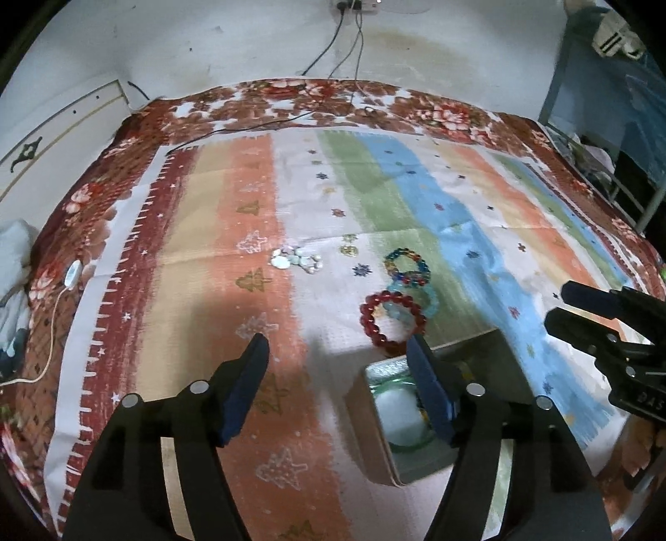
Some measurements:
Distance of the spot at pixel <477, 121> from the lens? 81 cm
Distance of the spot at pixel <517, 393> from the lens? 17 cm
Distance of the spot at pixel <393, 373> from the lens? 20 cm
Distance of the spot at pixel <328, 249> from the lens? 33 cm
